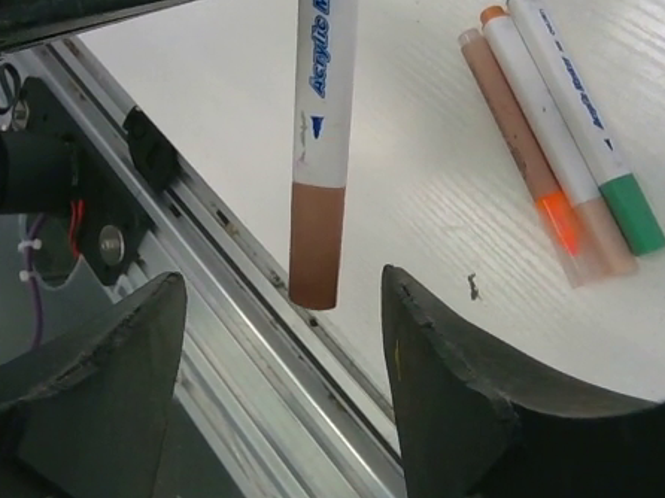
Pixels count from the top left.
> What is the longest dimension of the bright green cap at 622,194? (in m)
Approx. 0.029 meters.
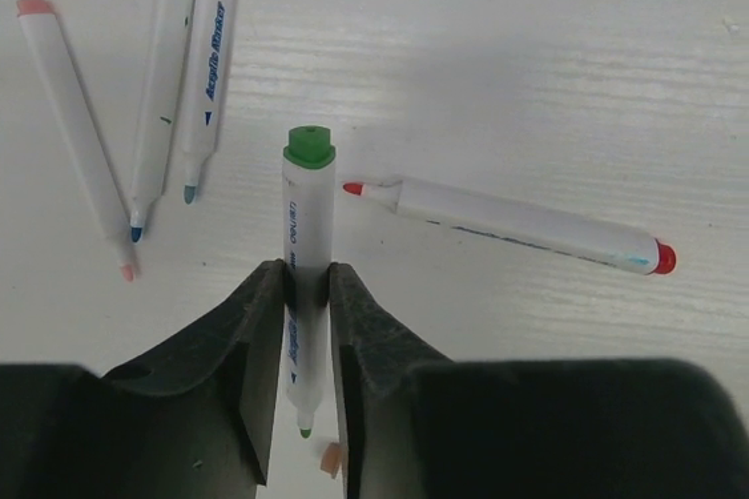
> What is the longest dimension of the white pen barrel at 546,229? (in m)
Approx. 0.089 meters.
